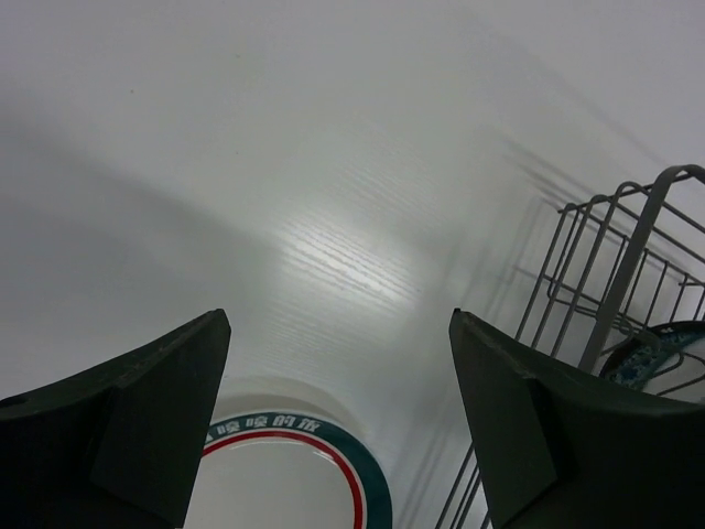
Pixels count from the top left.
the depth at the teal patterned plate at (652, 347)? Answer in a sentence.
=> The depth is 0.377 m.
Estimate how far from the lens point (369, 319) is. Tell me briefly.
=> Depth: 0.318 m.
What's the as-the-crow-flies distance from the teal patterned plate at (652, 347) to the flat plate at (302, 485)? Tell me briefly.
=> ~0.320 m
